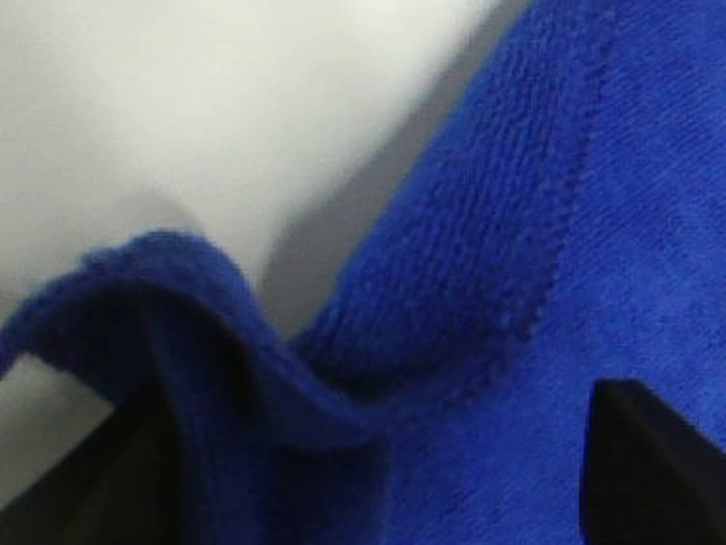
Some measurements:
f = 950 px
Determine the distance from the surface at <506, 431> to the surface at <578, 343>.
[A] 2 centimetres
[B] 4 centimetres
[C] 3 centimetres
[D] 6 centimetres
A

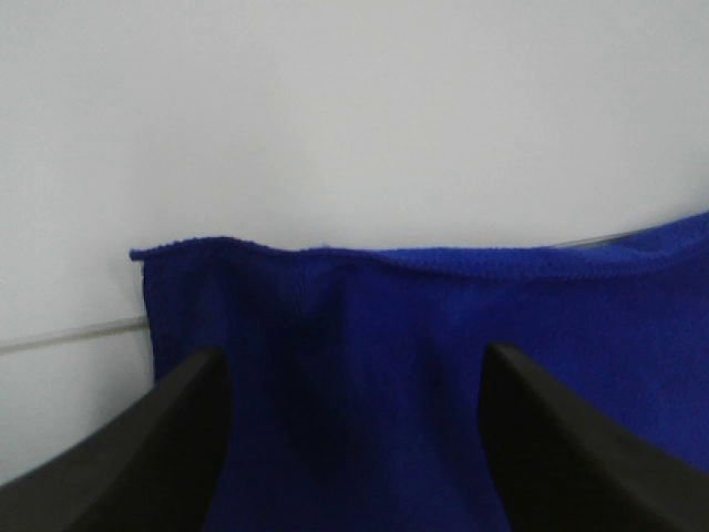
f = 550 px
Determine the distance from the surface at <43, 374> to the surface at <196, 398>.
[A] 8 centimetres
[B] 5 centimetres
A

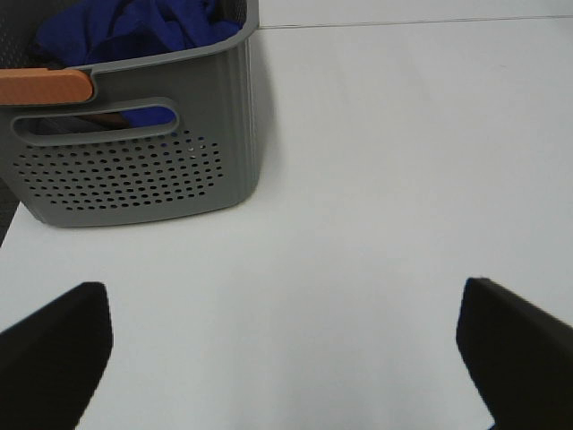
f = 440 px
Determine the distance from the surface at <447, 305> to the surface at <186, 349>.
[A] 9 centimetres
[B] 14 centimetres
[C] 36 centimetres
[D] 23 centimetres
D

